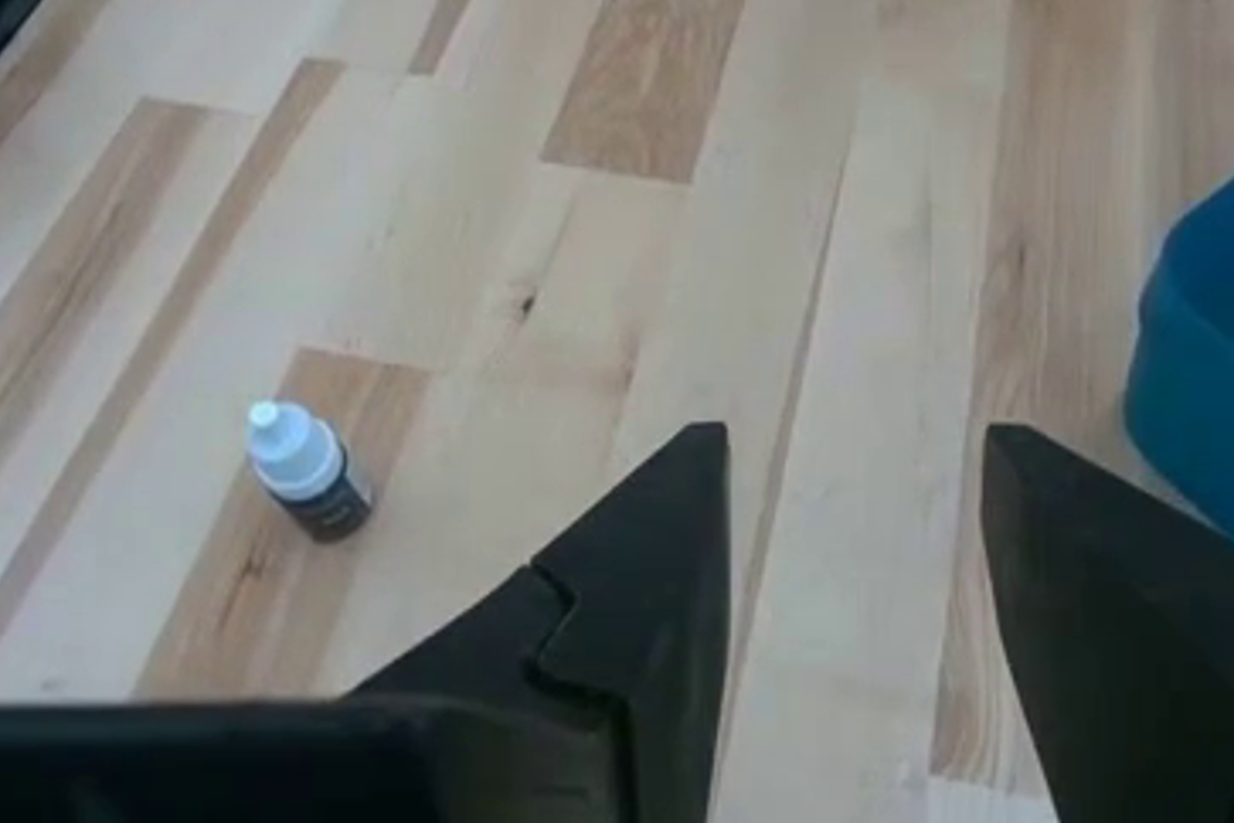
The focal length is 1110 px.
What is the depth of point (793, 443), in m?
0.281
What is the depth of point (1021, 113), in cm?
34.3
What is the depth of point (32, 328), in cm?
29.9
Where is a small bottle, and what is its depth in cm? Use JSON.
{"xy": [297, 457], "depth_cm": 23.9}
